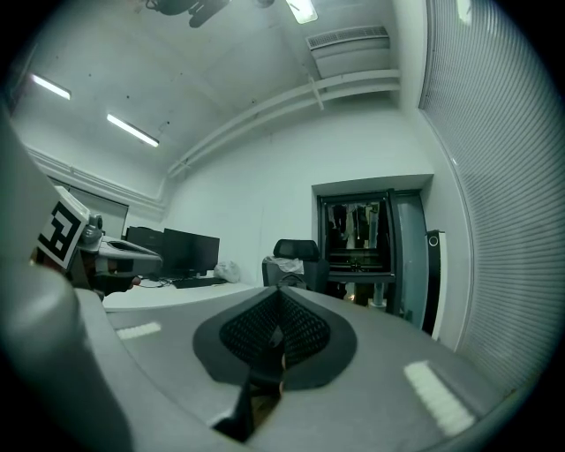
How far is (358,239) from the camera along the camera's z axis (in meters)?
1.520

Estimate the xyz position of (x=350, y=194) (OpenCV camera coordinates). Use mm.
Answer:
(854, -337, 1510)

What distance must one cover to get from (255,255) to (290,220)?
598mm

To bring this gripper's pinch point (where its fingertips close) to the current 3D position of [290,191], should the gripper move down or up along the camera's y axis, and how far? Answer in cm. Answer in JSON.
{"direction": "up", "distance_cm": 42.3}

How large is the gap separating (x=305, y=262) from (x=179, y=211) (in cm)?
343.0

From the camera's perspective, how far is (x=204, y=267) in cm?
142.3

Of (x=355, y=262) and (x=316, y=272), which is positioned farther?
(x=355, y=262)

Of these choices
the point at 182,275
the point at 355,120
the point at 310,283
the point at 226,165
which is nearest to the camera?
the point at 310,283

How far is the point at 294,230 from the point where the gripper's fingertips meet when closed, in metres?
1.311

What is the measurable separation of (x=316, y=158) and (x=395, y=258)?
1.448 meters

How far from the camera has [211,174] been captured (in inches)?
102.65

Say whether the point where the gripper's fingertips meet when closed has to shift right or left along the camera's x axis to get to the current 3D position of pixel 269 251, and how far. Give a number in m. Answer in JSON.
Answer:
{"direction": "left", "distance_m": 0.123}

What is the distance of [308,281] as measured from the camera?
1084 millimetres

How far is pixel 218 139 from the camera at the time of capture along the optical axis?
218.1cm

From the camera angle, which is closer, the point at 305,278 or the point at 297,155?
the point at 305,278

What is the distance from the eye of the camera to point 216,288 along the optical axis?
1.180 meters

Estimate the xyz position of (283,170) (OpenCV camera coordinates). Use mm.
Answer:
(36, -675, 1689)

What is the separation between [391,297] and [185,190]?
4.606m

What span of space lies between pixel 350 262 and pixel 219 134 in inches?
113.21

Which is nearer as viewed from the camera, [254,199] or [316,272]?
[316,272]

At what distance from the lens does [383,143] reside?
1.169m

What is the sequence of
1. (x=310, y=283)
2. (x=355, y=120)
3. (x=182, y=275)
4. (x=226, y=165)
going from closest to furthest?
(x=310, y=283) → (x=182, y=275) → (x=355, y=120) → (x=226, y=165)

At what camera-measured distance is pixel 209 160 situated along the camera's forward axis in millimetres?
2854

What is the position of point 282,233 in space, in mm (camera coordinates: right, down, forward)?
(10, 126, 1471)

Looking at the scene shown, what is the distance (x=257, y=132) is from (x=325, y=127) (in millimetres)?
1320

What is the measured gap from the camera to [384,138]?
117.3cm

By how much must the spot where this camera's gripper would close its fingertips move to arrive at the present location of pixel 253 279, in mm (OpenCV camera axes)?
(-318, 630, 1397)
